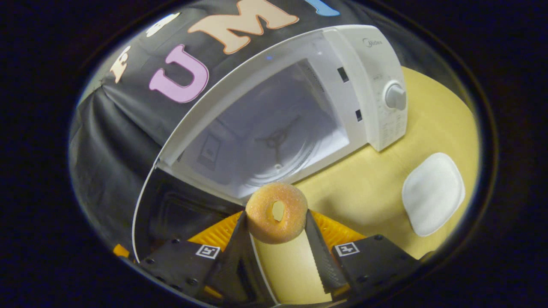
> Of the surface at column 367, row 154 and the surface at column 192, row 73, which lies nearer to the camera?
The surface at column 367, row 154
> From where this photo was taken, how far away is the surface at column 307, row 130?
29.9 centimetres
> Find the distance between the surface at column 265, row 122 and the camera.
36.1 centimetres
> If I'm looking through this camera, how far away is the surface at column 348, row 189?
21.7 centimetres
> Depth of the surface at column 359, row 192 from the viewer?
19.9 centimetres
